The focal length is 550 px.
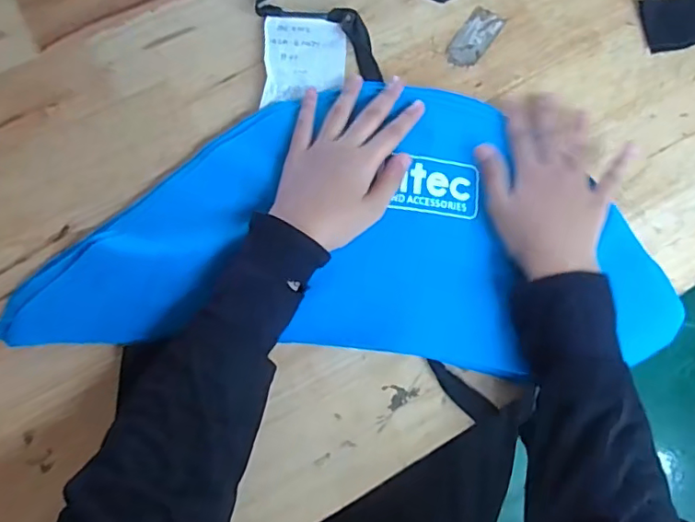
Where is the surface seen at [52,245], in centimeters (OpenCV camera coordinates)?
(-24.9, -1.4, 47.8)

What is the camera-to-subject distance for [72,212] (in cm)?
48.7

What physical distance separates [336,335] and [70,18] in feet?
1.316

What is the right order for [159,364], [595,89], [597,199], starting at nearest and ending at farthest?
1. [159,364]
2. [597,199]
3. [595,89]

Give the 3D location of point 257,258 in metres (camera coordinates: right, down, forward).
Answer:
(-0.066, -0.002, 0.412)

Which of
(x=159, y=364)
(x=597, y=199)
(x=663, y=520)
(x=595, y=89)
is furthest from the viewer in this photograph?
(x=595, y=89)

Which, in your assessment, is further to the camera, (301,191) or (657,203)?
(657,203)

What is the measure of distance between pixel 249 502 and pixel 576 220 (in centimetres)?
32.9

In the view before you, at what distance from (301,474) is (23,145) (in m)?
0.373

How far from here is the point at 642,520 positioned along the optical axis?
0.318 m

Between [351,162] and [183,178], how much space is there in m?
0.143

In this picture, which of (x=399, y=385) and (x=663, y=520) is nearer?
(x=663, y=520)

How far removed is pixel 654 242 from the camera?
465 millimetres

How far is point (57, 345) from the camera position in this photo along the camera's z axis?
1.471 ft

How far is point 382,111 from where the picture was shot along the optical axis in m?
0.466

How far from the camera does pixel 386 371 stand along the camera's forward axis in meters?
0.441

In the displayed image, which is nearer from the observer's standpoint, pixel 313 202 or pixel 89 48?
pixel 313 202

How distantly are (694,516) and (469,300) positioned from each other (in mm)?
1157

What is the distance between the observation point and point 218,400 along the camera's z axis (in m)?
0.382

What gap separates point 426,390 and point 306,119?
248mm

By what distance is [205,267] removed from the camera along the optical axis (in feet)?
1.433

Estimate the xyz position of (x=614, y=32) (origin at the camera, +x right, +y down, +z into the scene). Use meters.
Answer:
(0.267, -0.228, 0.523)

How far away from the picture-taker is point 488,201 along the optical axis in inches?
17.77
